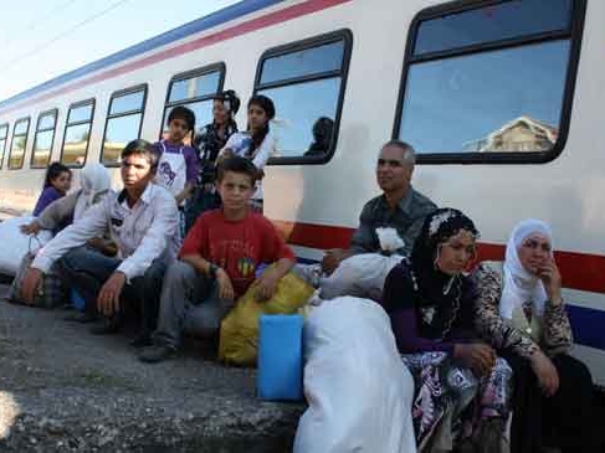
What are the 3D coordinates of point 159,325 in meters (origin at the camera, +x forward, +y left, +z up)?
(3.51, 0.72, -0.50)

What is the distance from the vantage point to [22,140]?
12274 millimetres

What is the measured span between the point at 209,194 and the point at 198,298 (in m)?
1.69

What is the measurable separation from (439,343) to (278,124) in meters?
2.77

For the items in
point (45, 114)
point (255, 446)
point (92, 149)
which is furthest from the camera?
point (45, 114)

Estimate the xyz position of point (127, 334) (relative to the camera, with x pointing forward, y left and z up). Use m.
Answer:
(4.17, 1.05, -0.65)

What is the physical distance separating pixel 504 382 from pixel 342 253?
140 centimetres

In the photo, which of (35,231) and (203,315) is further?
(35,231)

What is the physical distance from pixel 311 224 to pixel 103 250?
1379 millimetres

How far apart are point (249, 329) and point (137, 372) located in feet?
1.99

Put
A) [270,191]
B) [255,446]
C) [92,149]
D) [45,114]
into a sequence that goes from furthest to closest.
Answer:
[45,114] → [92,149] → [270,191] → [255,446]

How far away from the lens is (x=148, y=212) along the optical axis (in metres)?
3.97

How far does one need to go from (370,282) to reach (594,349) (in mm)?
1079

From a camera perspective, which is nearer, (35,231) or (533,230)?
(533,230)

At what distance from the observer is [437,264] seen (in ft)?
9.88

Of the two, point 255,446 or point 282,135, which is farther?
point 282,135

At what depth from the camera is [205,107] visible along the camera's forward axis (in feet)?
20.5

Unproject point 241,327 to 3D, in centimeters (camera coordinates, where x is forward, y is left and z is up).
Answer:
(348, 31, -50)

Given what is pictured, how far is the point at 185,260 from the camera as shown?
3539 mm

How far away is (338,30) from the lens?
4.72 meters

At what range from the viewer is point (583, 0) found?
3.27 m

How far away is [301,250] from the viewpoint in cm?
481

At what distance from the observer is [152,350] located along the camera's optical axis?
3428mm
